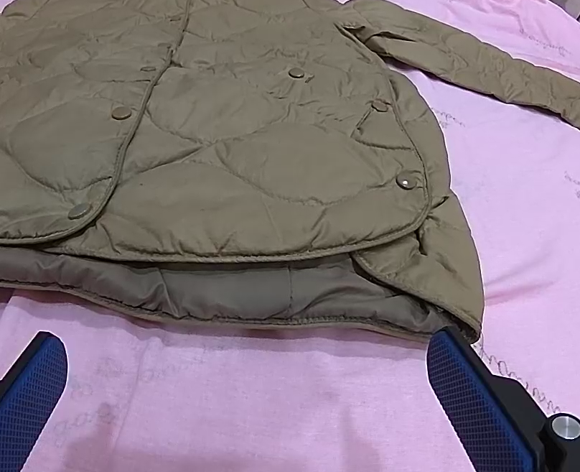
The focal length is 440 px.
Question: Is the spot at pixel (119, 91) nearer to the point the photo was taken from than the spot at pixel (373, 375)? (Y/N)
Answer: N

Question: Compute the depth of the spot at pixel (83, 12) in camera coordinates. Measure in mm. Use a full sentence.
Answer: The distance from the camera to the spot at pixel (83, 12) is 464 mm.

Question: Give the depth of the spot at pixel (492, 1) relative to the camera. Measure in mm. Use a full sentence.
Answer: The spot at pixel (492, 1) is at a depth of 690 mm.

